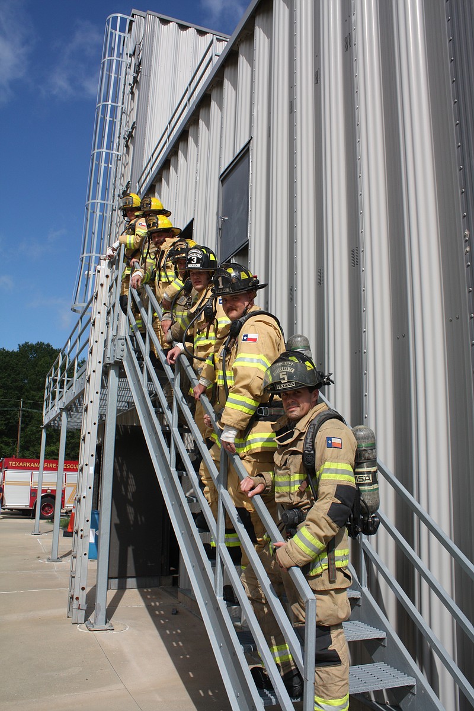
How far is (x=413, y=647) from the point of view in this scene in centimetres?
363

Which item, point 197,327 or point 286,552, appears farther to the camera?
point 197,327

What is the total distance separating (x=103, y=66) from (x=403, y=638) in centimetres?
2242

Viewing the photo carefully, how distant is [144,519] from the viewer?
948cm

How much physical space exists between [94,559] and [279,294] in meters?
9.81

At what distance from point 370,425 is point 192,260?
2.13 meters

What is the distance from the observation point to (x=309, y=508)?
299 centimetres

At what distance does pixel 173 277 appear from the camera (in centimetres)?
613

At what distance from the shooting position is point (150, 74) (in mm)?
17375

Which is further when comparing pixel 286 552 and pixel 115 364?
pixel 115 364

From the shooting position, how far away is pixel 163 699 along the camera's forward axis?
4602mm

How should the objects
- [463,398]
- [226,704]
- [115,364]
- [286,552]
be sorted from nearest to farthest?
[286,552] < [463,398] < [226,704] < [115,364]

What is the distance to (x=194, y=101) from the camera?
9.66 m

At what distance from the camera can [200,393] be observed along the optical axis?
4090 mm

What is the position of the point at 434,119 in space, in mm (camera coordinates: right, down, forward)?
(1515, -1815, 4051)

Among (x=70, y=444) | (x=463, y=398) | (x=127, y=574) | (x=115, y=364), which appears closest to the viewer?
(x=463, y=398)

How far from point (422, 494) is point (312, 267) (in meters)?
2.62

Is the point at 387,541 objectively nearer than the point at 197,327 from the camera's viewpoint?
Yes

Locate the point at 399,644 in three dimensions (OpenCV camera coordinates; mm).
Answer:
(1051, 1873, 3416)

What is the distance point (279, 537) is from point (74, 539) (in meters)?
5.18

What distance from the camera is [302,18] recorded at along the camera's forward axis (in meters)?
6.08

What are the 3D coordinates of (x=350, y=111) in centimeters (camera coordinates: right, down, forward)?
(109, -234, 505)

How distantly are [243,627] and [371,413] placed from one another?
6.56 ft
